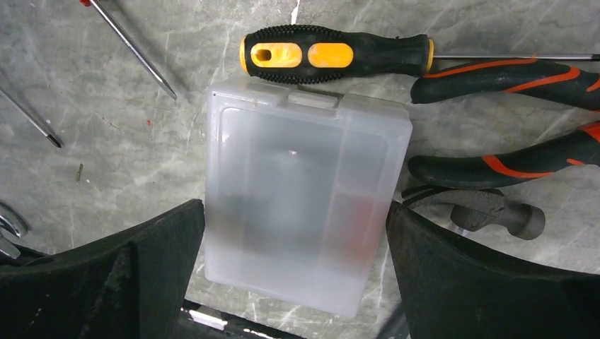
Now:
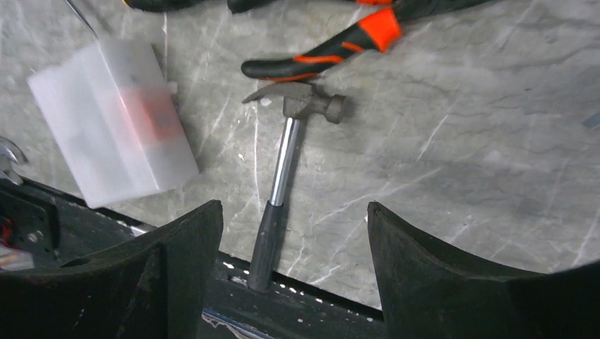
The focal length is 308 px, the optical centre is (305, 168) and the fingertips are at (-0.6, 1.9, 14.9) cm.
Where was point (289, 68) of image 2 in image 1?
[490, 183]
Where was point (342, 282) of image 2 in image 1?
out of view
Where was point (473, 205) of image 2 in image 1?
out of view
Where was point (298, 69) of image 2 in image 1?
[500, 183]
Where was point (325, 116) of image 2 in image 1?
[508, 230]
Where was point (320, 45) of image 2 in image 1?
[523, 151]
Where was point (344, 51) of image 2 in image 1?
[562, 166]
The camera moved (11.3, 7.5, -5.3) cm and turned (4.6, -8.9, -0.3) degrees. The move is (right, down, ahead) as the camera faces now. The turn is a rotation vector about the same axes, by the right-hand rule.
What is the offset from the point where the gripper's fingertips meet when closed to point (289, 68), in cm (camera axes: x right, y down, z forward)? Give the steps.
Match in image 1: (490, 183)
Lens distortion: small
With the camera's turn undone = (490, 183) rotated by (-4.6, 8.9, 0.3) degrees = (564, 212)
Parallax in x = 564 − 289 = 275 px
Pixels from centre = 564 − 305 = 259 px
Depth = (focal length × move right − pixels from centre × move ahead) ÷ parallax = (308 × 11.3 − 259 × (-5.3)) ÷ 275 = (3480.4 − (-1372.7)) ÷ 275 = 4853.1 ÷ 275 = 17.6 cm
Right of the camera = (x − centre x) × depth ÷ focal length = (289 − 305) × 17.6 ÷ 308 = -0.9 cm
Down from the camera = (y − centre y) × depth ÷ focal length = (68 − 168) × 17.6 ÷ 308 = -5.7 cm
From the fingertips = (right, down, depth) − fingertips = (-0.9, -5.7, 17.6) − (-0.6, 1.9, 14.9) = (-0.3, -7.6, 2.7) cm
Would closing now pinch that exact spot? no
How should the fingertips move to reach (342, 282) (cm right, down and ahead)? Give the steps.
Match in image 1: out of view, so can't triangulate
Depth by eye ≈ 23.1 cm
Right of the camera = (x − centre x) × depth ÷ focal length = (342 − 305) × 23.1 ÷ 308 = 2.8 cm
Down from the camera = (y − centre y) × depth ÷ focal length = (282 − 168) × 23.1 ÷ 308 = 8.6 cm
From the fingertips = (right, down, depth) − fingertips = (2.8, 8.6, 23.1) − (-0.6, 1.9, 14.9) = (3.4, 6.7, 8.2) cm
Would closing now pinch that exact spot? no
